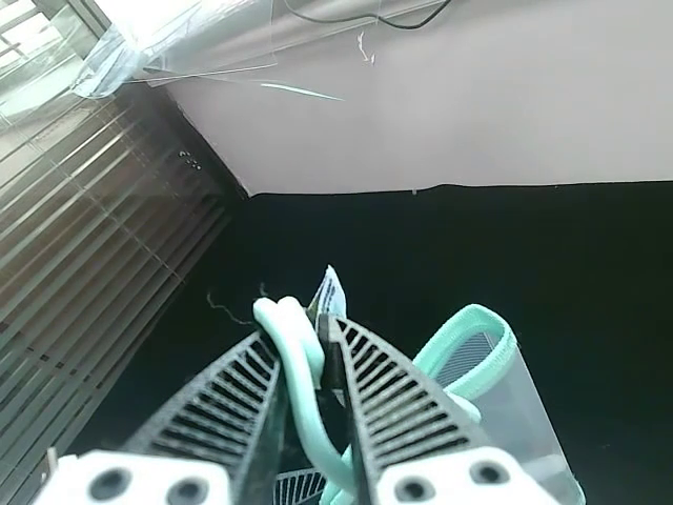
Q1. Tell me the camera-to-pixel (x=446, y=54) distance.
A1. 0.447m.

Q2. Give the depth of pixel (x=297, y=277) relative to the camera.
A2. 0.647m.

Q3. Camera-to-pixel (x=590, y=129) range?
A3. 0.454m.

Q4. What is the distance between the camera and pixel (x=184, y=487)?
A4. 0.073m.

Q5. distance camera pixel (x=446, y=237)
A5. 0.563m.

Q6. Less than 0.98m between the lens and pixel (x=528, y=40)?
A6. Yes.

